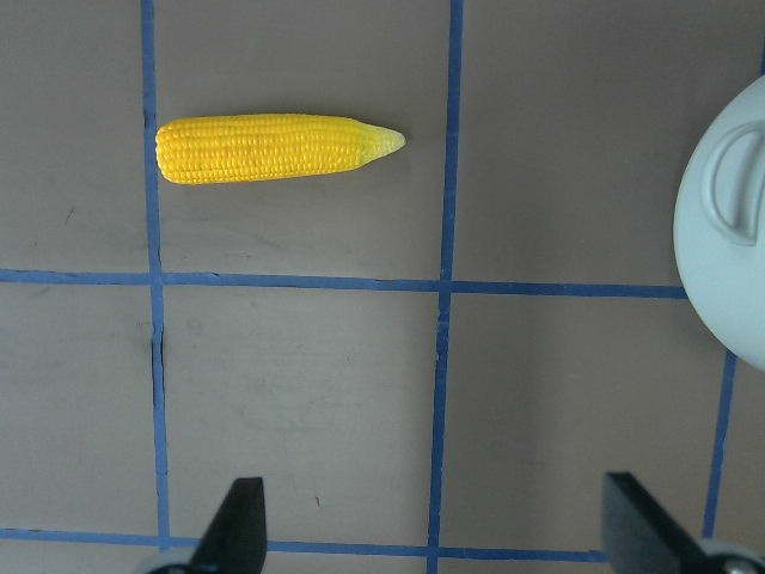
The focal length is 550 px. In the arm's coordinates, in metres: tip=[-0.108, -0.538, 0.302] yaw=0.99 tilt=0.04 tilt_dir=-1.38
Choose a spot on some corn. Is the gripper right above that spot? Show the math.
Corn: at (261, 146)
Spot straight below the gripper: (411, 309)
Offset right in the image: about -0.109 m
Offset up in the image: about 0.128 m
Image right, in the arm's axes = (cos(yaw), sin(yaw)) = (cos(0.99), sin(0.99)) = (0.549, 0.836)
Image up, in the arm's axes = (-sin(yaw), cos(yaw)) = (-0.836, 0.549)
Move = offset right * image right + offset up * image up = -0.109 * (0.549, 0.836) + 0.128 * (-0.836, 0.549) = (-0.167, -0.021) m
Target = tip + move = (-0.108, -0.538) + (-0.167, -0.021) = (-0.275, -0.559) m
Length of the move = sqrt((-0.167)^2 + (-0.021)^2) = 0.168 m
Lined up (within 0.02 m)? 0.168 >= 0.02, so no
